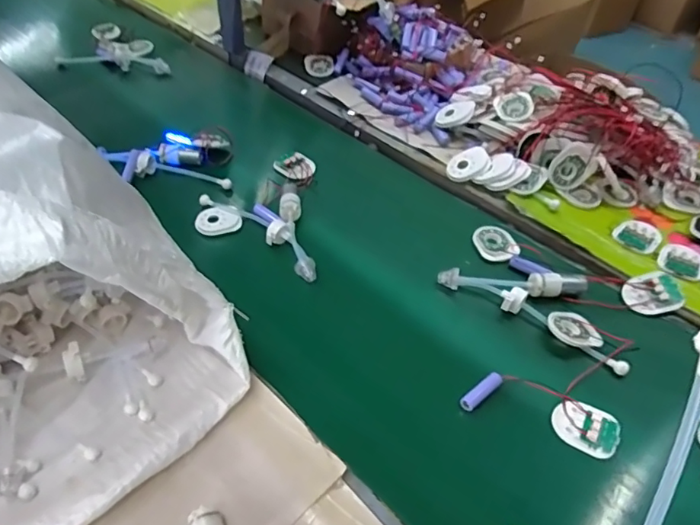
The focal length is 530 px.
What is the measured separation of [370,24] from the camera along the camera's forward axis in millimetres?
949

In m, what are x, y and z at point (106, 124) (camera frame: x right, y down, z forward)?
(-0.466, -0.260, 1.006)

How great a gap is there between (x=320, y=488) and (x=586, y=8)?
8.224 feet

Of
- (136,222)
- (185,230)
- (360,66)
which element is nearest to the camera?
(136,222)

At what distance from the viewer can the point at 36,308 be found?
504 mm

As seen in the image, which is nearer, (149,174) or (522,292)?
(522,292)

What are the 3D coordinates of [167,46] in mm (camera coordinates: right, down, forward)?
(-428, -498, 1258)

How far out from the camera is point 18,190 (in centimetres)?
39.0

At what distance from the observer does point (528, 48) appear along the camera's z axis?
2294 mm

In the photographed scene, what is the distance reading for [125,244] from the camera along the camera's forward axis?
0.405m

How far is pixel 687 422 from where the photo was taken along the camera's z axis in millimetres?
240

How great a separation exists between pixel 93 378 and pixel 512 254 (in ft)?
1.648

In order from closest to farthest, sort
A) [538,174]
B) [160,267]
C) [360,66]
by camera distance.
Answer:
1. [160,267]
2. [538,174]
3. [360,66]

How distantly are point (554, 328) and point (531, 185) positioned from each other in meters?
0.244

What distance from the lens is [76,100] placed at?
975 millimetres

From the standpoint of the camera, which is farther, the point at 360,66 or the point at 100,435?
the point at 360,66

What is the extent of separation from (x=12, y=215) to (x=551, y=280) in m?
0.535

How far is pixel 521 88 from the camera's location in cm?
84.3

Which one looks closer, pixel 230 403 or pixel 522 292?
pixel 230 403

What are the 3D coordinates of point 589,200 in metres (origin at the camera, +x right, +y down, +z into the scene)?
(0.321, -0.081, 0.761)

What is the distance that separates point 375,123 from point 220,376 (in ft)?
1.706

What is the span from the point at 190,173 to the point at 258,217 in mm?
148

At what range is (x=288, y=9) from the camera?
3.309 ft
